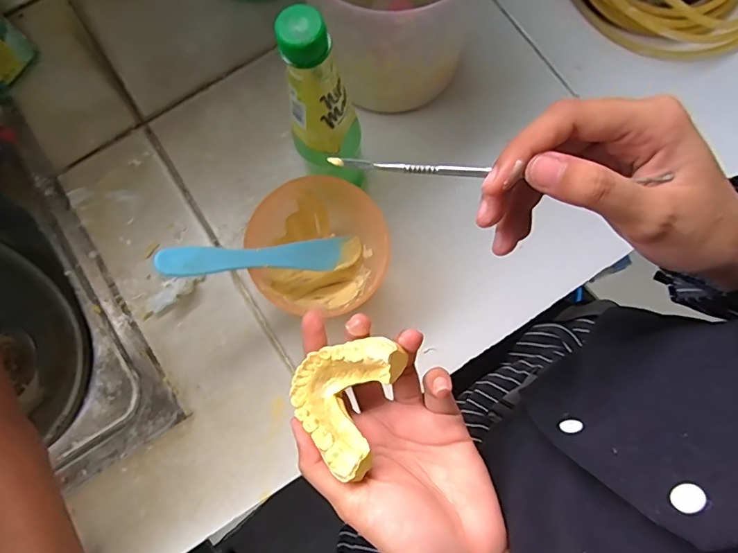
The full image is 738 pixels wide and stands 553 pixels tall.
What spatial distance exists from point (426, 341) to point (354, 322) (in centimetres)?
21.0

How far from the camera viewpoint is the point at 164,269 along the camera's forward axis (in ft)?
1.150

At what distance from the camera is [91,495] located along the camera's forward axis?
43.0 centimetres

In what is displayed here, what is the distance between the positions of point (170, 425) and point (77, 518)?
0.113m

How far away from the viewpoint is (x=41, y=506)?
1.120ft

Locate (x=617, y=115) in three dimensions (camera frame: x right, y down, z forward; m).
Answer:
(0.103, -0.067, 0.194)

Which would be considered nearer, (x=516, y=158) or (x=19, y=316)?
(x=516, y=158)

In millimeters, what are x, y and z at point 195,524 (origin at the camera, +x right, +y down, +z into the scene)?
(-156, 224, 424)

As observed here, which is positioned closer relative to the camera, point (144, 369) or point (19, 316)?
point (144, 369)

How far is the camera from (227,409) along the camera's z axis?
44.3 centimetres

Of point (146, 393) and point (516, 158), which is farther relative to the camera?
point (146, 393)

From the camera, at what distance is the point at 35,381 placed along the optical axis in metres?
0.568

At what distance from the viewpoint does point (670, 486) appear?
0.185m

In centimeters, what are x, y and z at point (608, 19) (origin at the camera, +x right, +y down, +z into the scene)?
(25.2, -27.1, 49.4)

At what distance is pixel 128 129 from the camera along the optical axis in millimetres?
506

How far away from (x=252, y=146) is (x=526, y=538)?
16.79 inches

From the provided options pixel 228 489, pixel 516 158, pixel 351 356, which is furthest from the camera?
pixel 228 489

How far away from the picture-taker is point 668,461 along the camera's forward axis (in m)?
0.192

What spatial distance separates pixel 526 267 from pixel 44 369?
0.574 meters

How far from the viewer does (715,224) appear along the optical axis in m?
0.205

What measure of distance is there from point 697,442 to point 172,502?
0.416m

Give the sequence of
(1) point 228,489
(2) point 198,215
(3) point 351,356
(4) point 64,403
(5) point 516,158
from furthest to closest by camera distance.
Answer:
(4) point 64,403 > (2) point 198,215 > (1) point 228,489 > (3) point 351,356 > (5) point 516,158

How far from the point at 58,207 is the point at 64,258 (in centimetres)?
5.4
